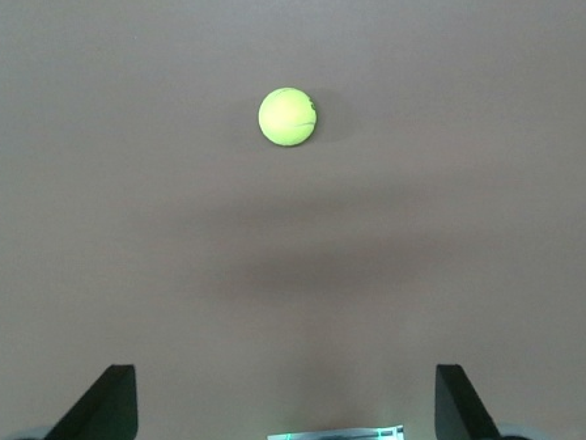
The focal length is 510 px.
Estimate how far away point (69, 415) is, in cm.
12.0
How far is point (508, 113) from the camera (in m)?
0.608
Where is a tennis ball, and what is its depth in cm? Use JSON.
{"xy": [287, 117], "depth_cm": 57.5}
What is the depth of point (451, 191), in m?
0.631
